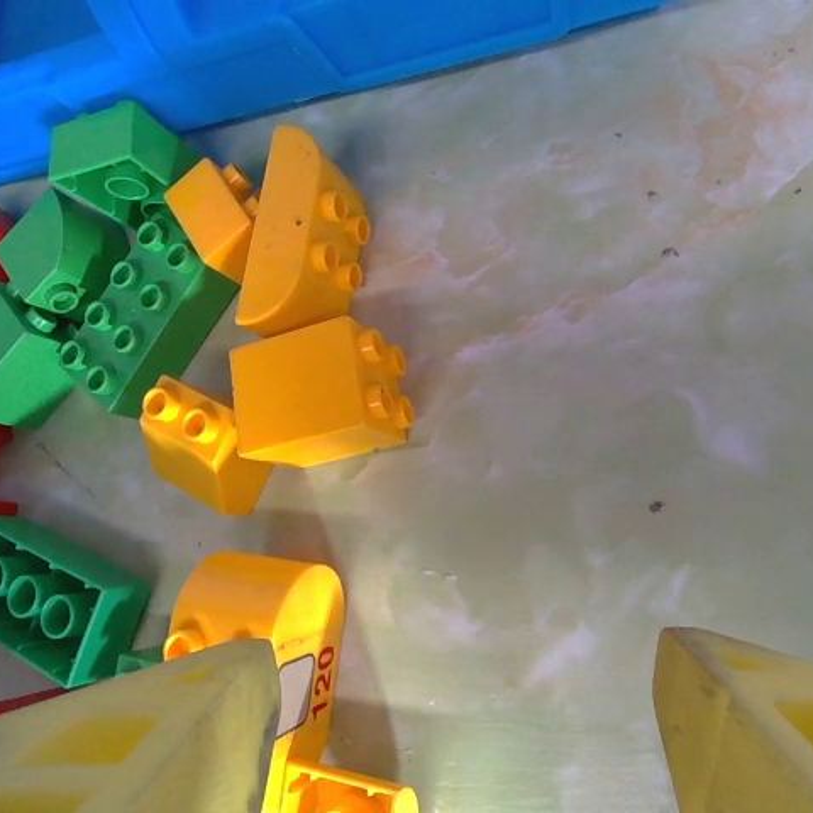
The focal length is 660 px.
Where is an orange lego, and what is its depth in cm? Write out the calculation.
Pixel: (187, 427)
Edge pixels: (143, 413), (263, 482)
Size in pixels = √((263 - 143)² + (482 - 413)²) = 138 px
True size ≈ 4.1 cm
Depth = focal length × true size / size in pixels = 660 × 4.1 / 138 = 19.6 cm
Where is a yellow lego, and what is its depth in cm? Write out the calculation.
Pixel: (319, 398)
Edge pixels: (235, 409), (398, 376)
Size in pixels = √((398 - 235)² + (409 - 376)²) = 166 px
True size ≈ 4.7 cm
Depth = focal length × true size / size in pixels = 660 × 4.7 / 166 = 18.7 cm
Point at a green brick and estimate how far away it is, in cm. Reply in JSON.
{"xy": [39, 593], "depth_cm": 20.6}
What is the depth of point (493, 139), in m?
0.21
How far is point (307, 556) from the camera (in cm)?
20.4
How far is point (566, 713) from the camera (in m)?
0.17
